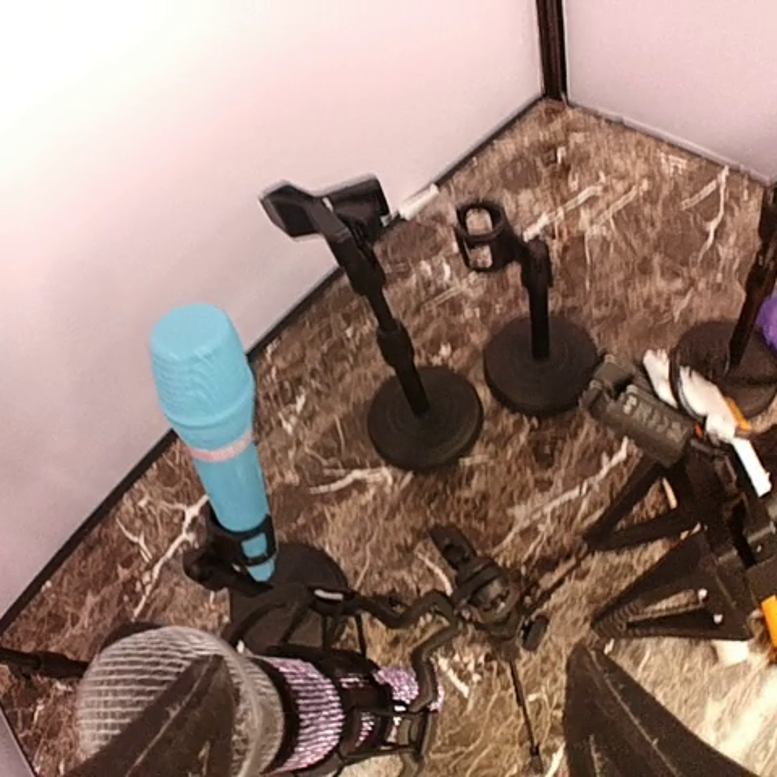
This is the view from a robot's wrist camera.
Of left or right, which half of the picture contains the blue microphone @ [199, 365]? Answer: left
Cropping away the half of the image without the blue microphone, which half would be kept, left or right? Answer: left
